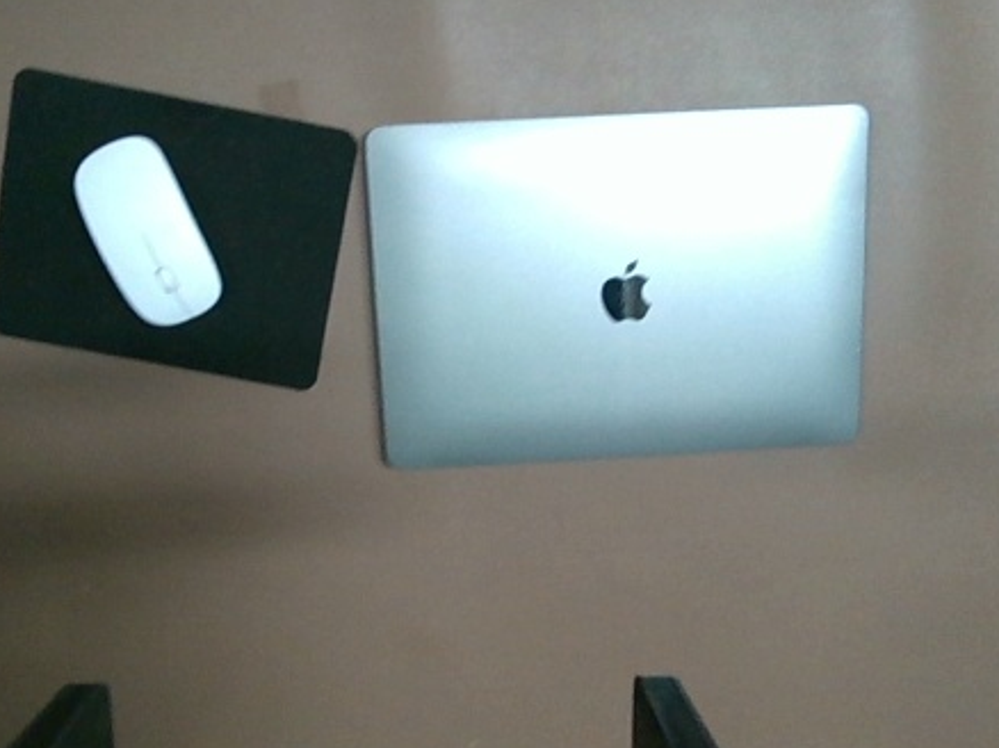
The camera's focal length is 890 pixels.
[INFO] pre-approach TCP alignment for the laptop at 621,286: right by 125 millimetres and up by 77 millimetres
